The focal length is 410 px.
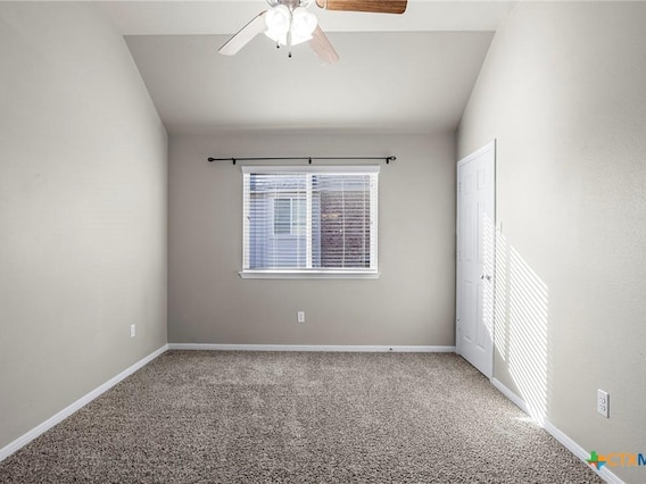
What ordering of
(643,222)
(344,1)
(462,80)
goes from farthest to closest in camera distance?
(462,80) > (344,1) > (643,222)

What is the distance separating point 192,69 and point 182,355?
2823 mm

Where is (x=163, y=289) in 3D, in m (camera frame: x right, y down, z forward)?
(-1.71, 0.51, 4.39)

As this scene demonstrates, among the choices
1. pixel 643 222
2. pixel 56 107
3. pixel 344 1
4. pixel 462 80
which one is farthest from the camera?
pixel 462 80

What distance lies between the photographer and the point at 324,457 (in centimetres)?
222

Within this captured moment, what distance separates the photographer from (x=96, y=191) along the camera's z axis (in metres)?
3.09

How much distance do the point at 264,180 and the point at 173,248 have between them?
1.25 meters

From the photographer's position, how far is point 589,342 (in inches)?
86.4

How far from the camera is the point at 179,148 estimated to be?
452cm

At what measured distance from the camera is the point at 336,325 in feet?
14.7

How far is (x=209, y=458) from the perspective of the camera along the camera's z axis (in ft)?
7.22

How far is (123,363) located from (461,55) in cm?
400

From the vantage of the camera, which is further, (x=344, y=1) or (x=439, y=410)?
(x=439, y=410)

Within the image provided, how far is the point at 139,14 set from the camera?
3260 millimetres

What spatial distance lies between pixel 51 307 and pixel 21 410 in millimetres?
606

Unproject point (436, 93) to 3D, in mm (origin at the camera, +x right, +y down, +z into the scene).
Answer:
(1100, -1443, 4018)

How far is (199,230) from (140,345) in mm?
1333

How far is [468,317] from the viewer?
4102 millimetres

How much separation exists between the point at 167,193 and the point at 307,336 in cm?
219

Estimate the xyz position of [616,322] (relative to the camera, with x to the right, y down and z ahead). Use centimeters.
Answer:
(142, 39, 200)

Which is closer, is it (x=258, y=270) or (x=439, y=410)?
(x=439, y=410)

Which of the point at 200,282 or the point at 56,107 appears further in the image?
the point at 200,282

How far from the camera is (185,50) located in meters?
3.64
